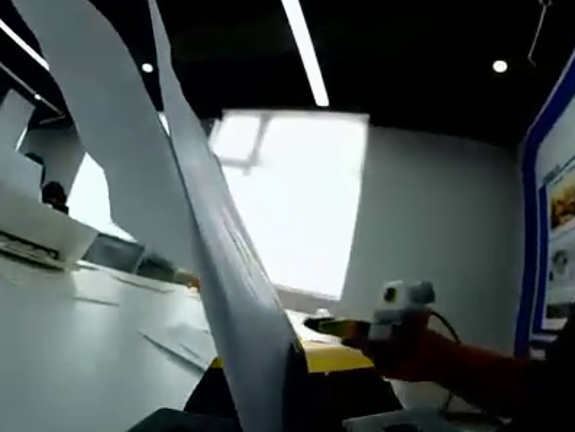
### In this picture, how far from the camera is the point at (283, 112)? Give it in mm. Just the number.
3129

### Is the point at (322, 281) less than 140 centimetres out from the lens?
no

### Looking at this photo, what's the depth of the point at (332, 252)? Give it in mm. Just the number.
2538

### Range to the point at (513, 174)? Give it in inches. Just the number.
89.6

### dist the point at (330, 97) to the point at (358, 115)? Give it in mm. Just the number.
350

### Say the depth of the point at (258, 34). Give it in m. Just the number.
2.338

